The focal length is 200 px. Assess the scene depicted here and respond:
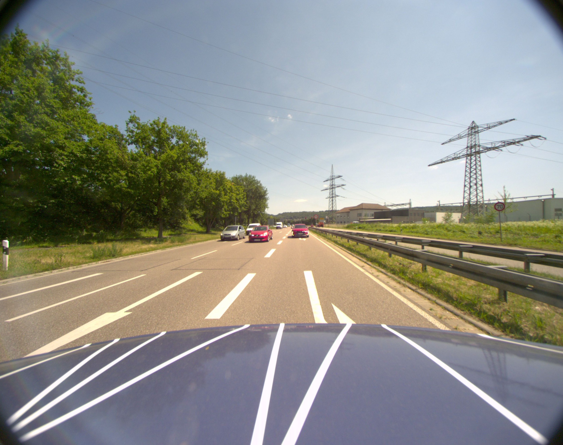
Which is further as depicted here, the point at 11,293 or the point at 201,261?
the point at 201,261

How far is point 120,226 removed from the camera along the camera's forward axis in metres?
23.2

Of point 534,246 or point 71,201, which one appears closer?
point 534,246

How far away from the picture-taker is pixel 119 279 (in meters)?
6.58

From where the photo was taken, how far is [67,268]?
26.5ft

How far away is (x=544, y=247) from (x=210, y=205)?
105 feet

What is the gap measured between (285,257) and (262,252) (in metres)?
2.30

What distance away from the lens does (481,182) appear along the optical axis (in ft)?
141

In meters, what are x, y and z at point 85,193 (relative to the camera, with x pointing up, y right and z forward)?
(3.33, -20.85, 20.94)

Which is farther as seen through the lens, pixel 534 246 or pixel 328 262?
pixel 534 246

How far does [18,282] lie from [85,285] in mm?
2625

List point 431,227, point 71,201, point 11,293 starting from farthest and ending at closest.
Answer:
point 431,227 → point 71,201 → point 11,293

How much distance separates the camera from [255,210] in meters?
62.7

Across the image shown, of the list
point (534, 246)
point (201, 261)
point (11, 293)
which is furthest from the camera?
point (534, 246)

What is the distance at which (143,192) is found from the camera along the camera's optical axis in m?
15.2

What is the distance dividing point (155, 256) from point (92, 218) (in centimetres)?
1846

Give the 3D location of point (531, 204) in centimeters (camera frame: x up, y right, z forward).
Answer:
(250, 3050, 2426)

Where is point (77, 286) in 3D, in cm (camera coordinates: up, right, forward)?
(-185, -616, 594)

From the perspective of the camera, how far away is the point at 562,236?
606 inches

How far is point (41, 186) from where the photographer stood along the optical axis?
15.3 meters

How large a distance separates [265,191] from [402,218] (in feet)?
175

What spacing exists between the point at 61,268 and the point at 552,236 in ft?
95.9

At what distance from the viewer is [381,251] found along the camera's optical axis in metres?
7.09
